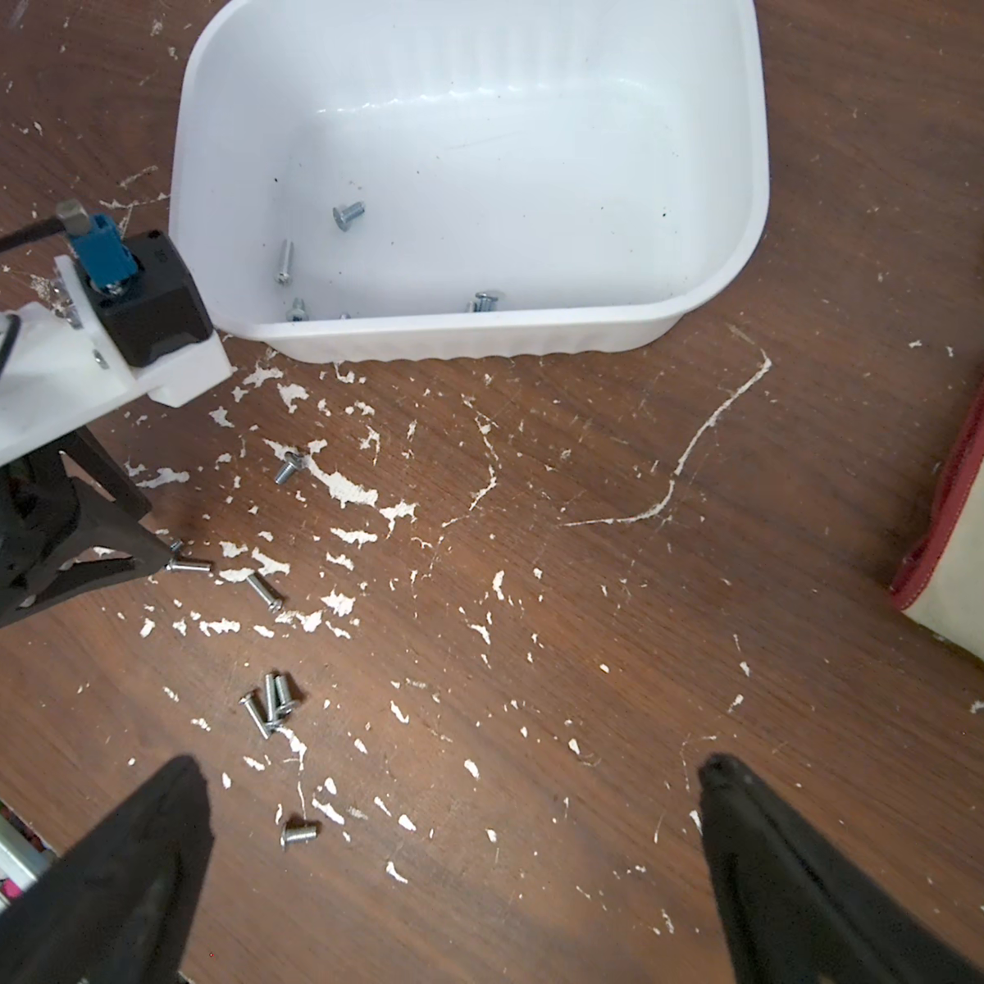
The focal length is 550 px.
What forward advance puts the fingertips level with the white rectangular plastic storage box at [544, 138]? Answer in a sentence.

Along the gripper's pointing direction, the white rectangular plastic storage box at [544, 138] lies ahead of the fingertips by 0.269 m.

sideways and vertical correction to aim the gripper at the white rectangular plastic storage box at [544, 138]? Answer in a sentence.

The sideways and vertical offset from the gripper's axis to the white rectangular plastic storage box at [544, 138] is 0.048 m right and 0.107 m up.

